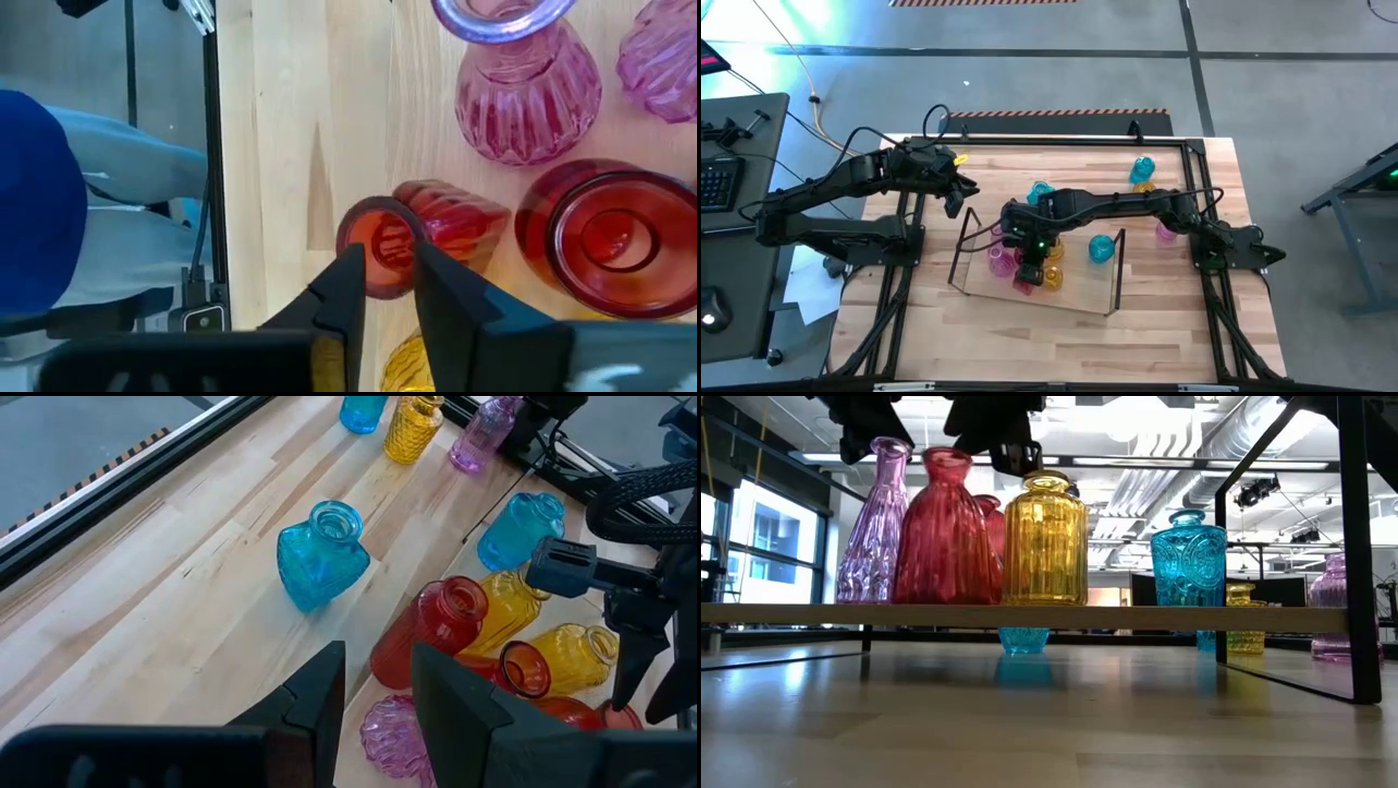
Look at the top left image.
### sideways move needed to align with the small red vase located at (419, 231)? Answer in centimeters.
1.1 centimeters to the right

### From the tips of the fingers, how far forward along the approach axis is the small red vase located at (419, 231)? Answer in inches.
0.4 inches

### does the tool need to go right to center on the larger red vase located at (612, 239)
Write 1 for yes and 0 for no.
1

